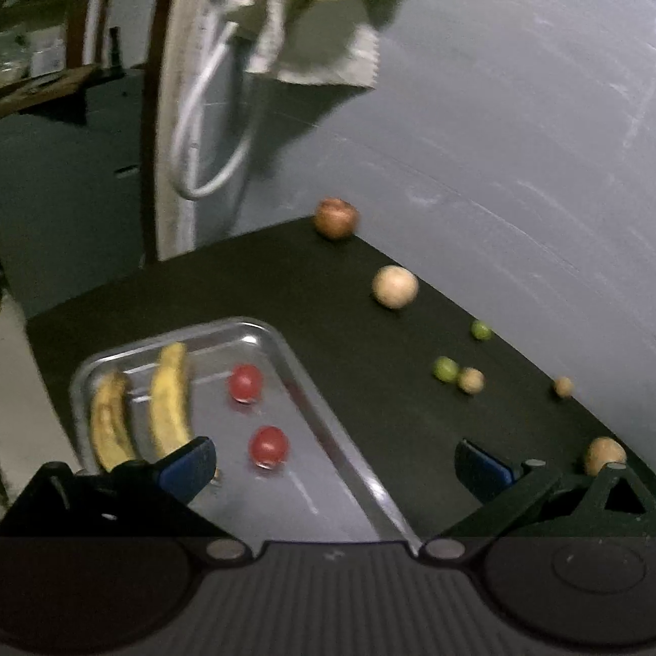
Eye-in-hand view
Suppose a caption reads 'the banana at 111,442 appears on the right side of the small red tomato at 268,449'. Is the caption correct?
no
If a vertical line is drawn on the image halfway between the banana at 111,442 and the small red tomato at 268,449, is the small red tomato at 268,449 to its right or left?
right
